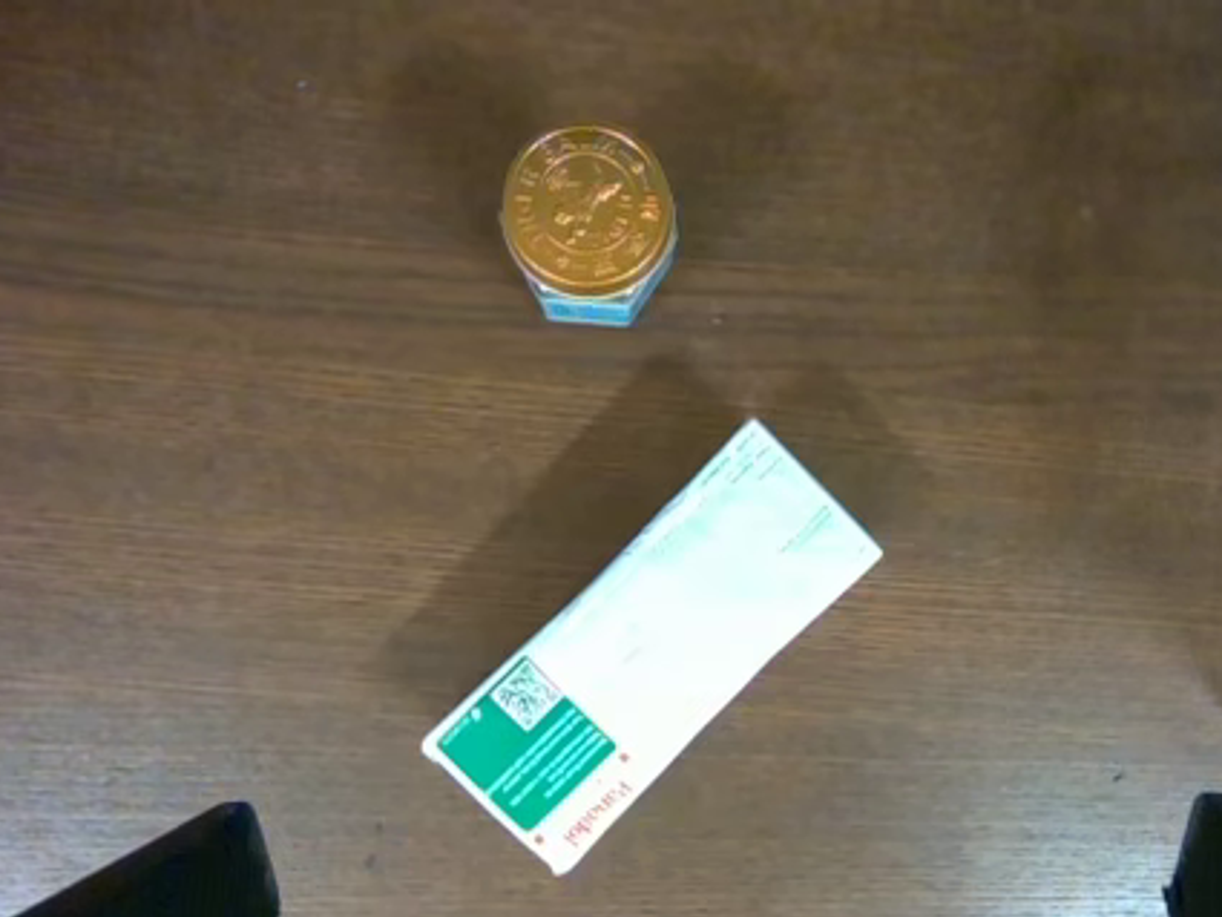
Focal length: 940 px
Estimate depth: the gold lid. Tell me briefly.

Roughly 21.7 centimeters from the viewpoint.

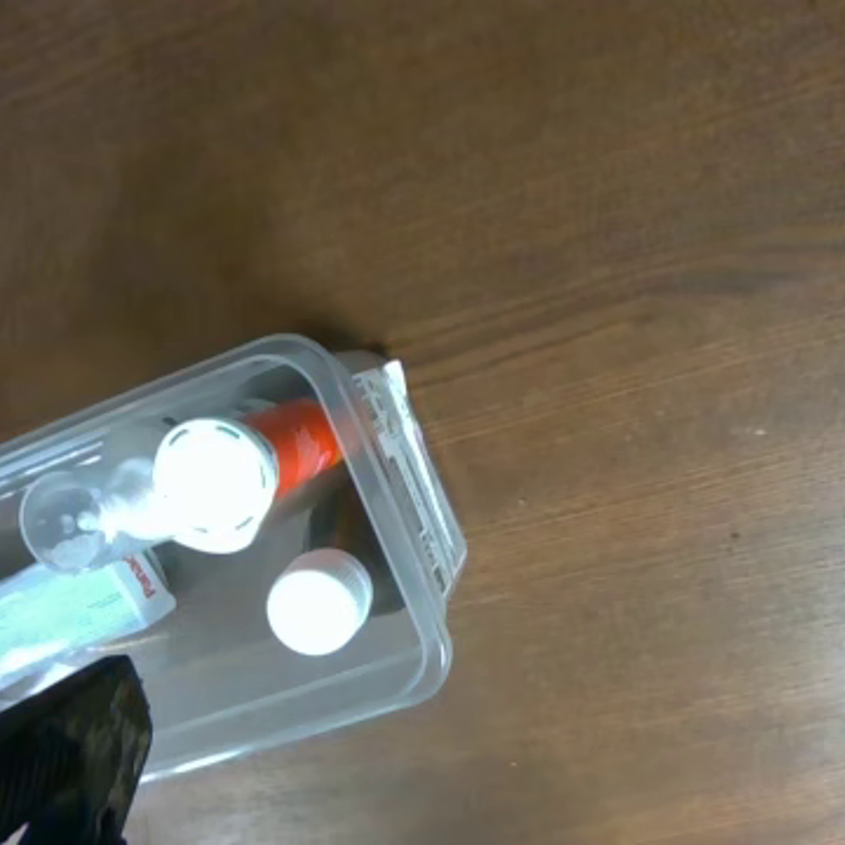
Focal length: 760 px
Estimate depth: the white cap at pixel (322, 587). Tell me briefly.

Roughly 23.9 centimeters from the viewpoint.

